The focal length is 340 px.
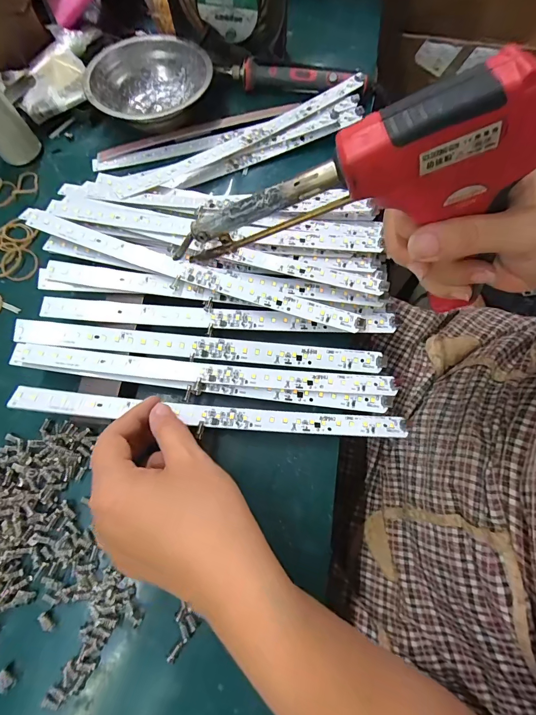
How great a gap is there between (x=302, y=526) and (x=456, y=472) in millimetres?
131

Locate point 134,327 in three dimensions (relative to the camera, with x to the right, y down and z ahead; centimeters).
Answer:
(-10.7, -2.4, 27.4)

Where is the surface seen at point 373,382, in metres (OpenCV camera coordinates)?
(0.083, 0.020, 0.269)

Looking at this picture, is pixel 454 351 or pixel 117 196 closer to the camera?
pixel 117 196

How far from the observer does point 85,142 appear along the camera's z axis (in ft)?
1.236

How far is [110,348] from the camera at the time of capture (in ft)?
0.871

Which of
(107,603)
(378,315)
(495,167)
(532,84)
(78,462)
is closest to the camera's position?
(532,84)

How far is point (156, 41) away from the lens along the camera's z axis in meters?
0.373

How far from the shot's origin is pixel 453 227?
180 mm

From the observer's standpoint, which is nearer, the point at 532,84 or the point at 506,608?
the point at 532,84

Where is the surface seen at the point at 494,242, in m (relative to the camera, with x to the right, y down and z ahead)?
(0.116, -0.059, 0.175)

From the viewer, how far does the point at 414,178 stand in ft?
0.536

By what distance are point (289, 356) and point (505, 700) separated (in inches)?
11.93

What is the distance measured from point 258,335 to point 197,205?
13.9cm

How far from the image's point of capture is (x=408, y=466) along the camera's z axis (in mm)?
320

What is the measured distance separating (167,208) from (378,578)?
15.92 inches

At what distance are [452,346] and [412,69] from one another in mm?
734

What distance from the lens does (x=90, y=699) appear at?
21.1 centimetres

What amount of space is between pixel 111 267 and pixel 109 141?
19.5 cm

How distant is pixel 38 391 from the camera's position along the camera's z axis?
246mm

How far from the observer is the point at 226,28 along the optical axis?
365mm

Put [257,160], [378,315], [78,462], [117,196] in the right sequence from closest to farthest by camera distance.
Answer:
[78,462] < [378,315] < [117,196] < [257,160]

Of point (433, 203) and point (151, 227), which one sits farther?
point (151, 227)
